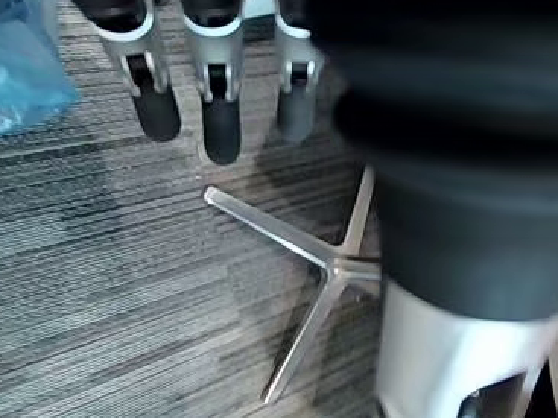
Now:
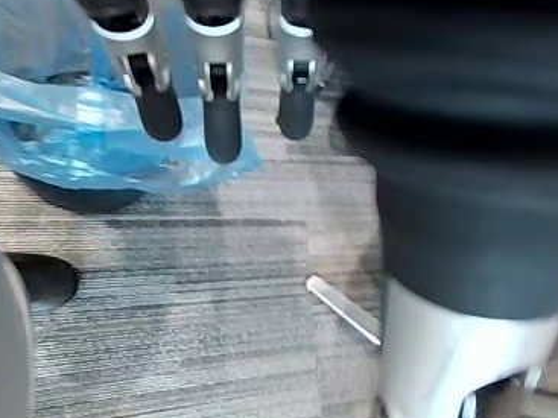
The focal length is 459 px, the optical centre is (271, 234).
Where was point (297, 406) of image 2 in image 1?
[215, 314]
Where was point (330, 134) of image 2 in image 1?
hidden
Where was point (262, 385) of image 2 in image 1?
[176, 302]
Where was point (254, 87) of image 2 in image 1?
out of view
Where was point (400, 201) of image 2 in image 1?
on the gripper
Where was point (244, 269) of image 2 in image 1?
[134, 193]
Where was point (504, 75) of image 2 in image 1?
on the gripper
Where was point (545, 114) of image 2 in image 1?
on the gripper
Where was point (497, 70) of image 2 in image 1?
on the gripper
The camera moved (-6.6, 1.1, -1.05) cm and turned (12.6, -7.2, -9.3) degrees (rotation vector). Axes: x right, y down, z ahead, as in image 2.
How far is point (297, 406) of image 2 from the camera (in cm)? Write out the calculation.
Same point in image 1: (215, 314)
Lens distortion: small
Corrected for the turn = (215, 314) rotated by (-12.6, 7.2, 9.3) degrees = (250, 416)
Parallax in x = 250 - 297 = -47 px
Pixels from centre = 250 - 271 = -21 px
Depth = (focal length · move right - pixels from centre · move ahead) / parallax = (459 · (-6.6) - (-21) · (-1.05)) / (-47) = (-3029.4 - 22.05) / (-47) = -3051.45 / (-47) = 64.9 cm
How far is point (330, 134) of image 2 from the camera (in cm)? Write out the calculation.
Same point in image 1: hidden, so can't triangulate
Depth ≈ 72.6 cm
